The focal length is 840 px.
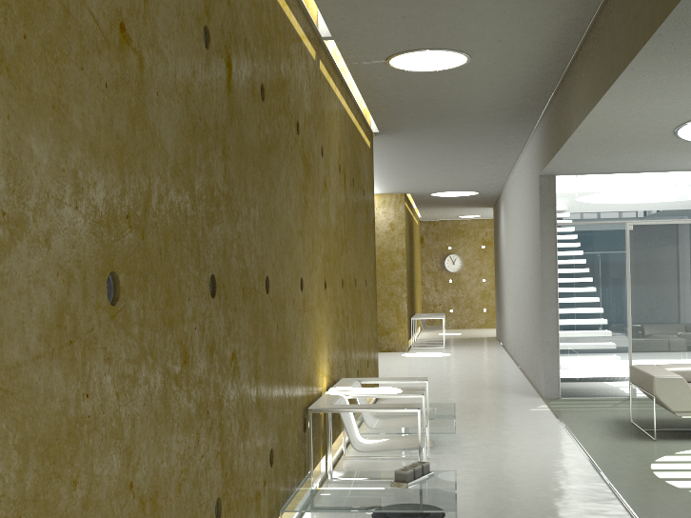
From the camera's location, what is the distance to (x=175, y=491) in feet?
9.48

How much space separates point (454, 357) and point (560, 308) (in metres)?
5.96

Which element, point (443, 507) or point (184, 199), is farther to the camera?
point (443, 507)

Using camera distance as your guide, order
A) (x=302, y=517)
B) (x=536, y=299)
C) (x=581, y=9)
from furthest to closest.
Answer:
(x=536, y=299), (x=581, y=9), (x=302, y=517)

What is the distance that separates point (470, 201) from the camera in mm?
19676

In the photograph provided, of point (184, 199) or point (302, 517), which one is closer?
point (184, 199)

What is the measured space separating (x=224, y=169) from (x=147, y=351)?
3.89 feet

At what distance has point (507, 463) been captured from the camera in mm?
6576

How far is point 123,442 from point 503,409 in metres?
7.35

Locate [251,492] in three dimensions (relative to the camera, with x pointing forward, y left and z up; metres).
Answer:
(3.94, 0.44, -1.10)

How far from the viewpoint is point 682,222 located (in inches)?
389

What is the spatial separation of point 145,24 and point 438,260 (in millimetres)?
22818

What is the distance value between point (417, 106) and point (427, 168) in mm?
4881

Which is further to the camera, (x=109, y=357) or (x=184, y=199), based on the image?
(x=184, y=199)

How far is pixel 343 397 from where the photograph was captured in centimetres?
584

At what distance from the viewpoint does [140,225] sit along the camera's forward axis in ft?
8.70

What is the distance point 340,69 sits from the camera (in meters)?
7.62

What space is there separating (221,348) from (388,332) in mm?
14100

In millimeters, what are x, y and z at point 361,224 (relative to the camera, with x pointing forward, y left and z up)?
(9022, -170, 369)

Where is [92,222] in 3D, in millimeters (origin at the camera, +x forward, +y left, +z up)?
(2304, 679, 98)

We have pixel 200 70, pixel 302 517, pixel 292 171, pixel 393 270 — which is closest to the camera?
pixel 200 70

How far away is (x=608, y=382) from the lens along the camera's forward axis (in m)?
9.99

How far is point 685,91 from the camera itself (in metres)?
5.71
